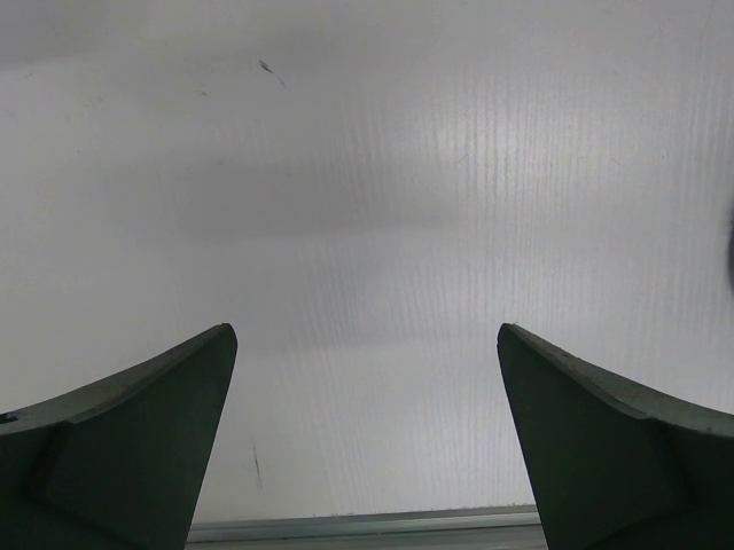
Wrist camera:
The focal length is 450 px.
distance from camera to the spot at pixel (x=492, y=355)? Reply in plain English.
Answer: The spot at pixel (x=492, y=355) is at a depth of 25.2 centimetres.
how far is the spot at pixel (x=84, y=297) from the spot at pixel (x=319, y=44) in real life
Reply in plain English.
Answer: The spot at pixel (x=319, y=44) and the spot at pixel (x=84, y=297) sit about 18.5 centimetres from each other.
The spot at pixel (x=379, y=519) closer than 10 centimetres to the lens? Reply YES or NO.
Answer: NO
